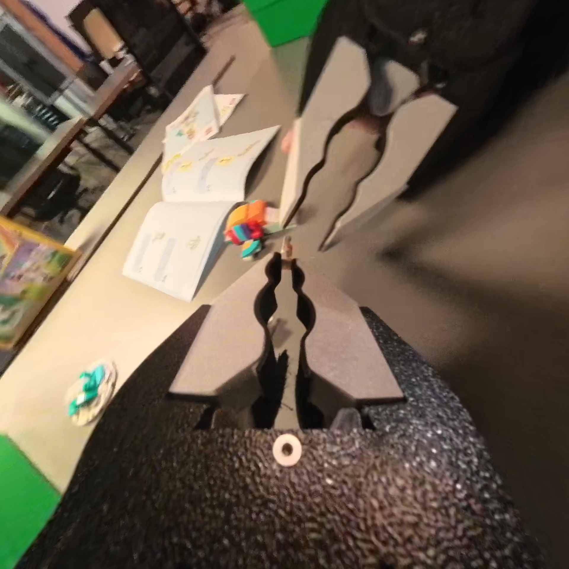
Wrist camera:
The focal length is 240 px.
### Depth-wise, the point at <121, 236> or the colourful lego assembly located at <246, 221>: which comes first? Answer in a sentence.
Pretty sure it's the colourful lego assembly located at <246, 221>.

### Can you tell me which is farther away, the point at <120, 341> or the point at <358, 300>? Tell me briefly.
The point at <120, 341>, by depth.

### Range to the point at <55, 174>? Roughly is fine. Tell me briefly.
Somewhere near 85 in.

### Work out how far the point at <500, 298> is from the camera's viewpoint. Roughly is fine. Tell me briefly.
Maybe 5 in.

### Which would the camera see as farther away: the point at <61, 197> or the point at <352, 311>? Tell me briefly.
The point at <61, 197>, by depth.

